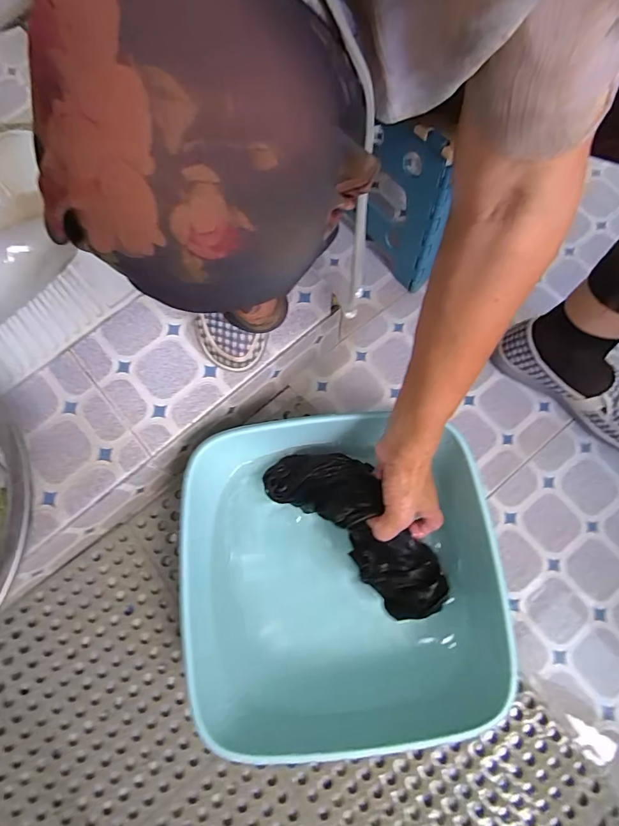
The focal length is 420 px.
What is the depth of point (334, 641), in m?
0.420
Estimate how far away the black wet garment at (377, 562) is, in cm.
46.1
